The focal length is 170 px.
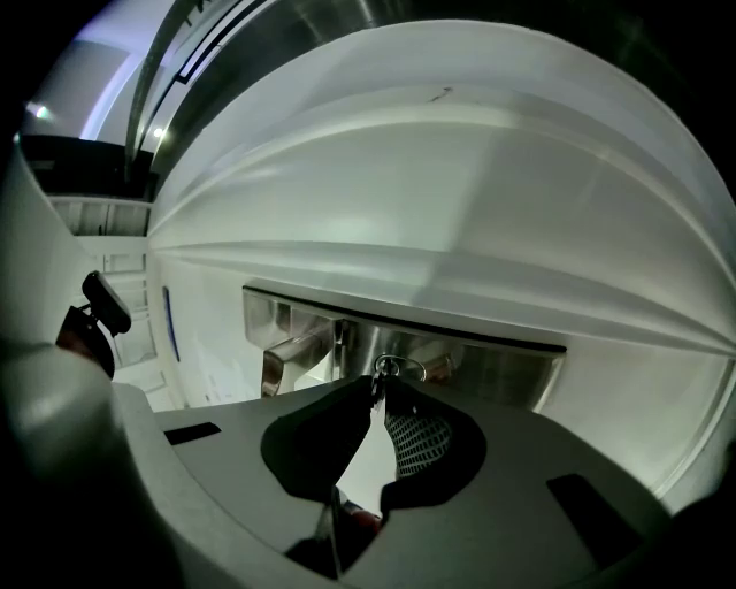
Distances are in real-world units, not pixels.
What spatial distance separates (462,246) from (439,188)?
3.2 centimetres

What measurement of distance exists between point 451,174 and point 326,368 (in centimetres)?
16.1

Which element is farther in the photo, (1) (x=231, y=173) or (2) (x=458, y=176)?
(1) (x=231, y=173)

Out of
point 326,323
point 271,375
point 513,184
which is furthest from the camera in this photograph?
point 326,323

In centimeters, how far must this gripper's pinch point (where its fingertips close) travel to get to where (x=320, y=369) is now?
5.3

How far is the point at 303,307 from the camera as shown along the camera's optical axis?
0.485ft

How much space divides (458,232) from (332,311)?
10.8 cm

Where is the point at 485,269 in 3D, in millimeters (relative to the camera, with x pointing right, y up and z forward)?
(58, 12, 79)

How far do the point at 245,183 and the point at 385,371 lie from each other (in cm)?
18.8

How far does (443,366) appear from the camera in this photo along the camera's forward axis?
110 mm

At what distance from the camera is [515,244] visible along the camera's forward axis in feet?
0.231

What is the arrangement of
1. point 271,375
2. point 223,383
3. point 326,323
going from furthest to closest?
1. point 223,383
2. point 326,323
3. point 271,375

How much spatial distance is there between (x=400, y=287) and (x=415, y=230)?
0.031 m

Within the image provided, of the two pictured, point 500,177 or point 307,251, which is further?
point 307,251

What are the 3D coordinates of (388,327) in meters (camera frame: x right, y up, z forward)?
(0.012, -0.025, 0.122)

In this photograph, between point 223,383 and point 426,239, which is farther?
point 223,383

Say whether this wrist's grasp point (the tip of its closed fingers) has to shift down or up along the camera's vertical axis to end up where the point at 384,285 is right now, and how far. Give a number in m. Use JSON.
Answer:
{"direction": "up", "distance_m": 0.057}

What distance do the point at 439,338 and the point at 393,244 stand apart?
6.9 centimetres

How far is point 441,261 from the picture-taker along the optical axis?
8.5 centimetres

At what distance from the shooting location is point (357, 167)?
0.082 meters

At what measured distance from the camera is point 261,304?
0.172 m

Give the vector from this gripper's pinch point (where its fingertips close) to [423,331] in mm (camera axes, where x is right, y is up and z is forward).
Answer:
(44, 26, 10)

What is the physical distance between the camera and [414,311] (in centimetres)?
12.3

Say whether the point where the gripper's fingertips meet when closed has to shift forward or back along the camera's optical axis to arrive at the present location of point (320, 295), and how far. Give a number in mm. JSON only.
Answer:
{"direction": "forward", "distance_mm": 41}

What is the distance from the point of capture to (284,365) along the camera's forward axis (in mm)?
98

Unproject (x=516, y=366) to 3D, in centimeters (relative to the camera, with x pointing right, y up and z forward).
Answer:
(9.8, -5.0, 9.2)

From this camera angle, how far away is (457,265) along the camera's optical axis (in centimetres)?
8.3
